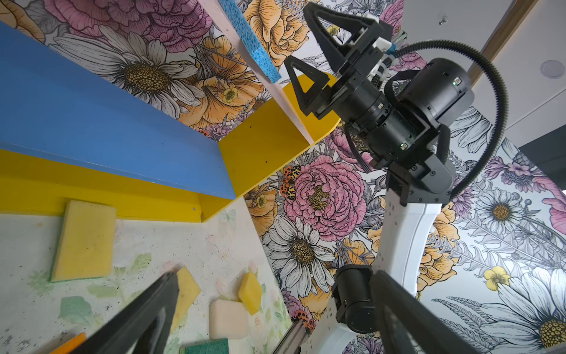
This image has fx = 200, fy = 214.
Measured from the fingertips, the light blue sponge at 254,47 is 233mm away.
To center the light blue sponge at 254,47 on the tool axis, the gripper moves 22mm left and 104mm up.
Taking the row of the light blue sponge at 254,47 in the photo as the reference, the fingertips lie below it.
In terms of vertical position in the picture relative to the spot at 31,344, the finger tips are further up.
